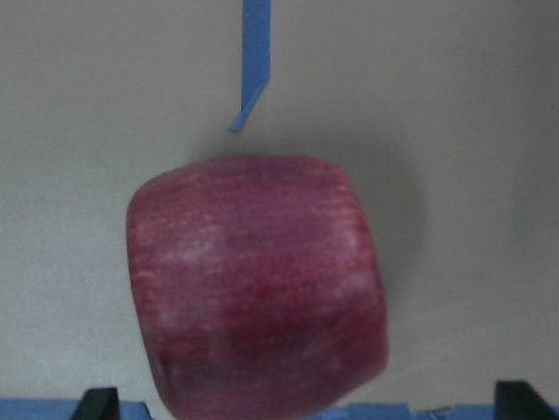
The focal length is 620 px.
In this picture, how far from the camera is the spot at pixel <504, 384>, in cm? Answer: 14.5 cm
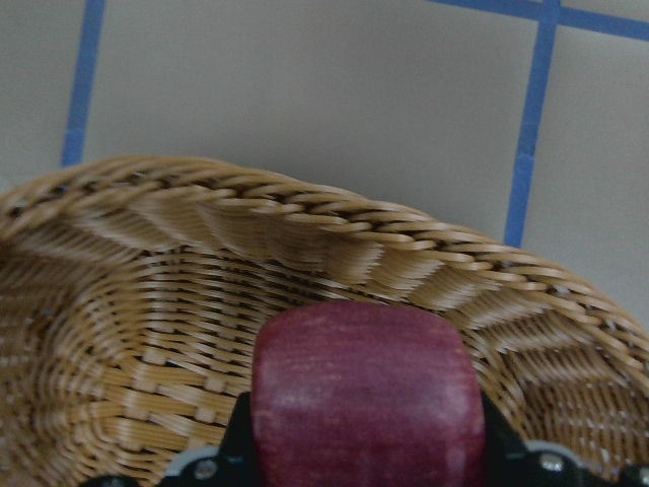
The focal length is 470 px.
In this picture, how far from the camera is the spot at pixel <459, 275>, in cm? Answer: 18.6 cm
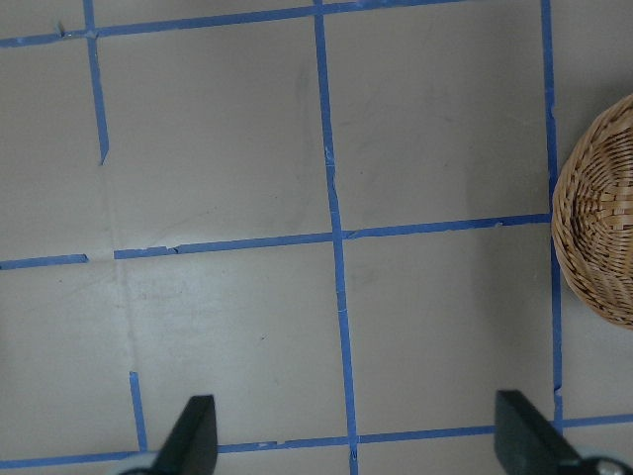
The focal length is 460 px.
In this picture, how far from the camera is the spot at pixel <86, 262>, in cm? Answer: 51.5 cm
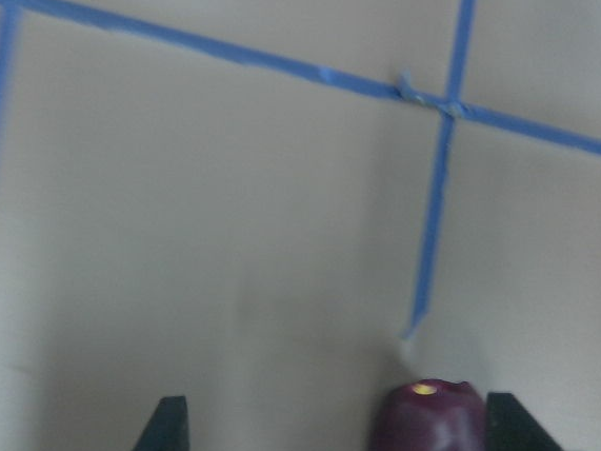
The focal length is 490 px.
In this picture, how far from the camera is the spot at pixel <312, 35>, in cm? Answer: 31.3 cm
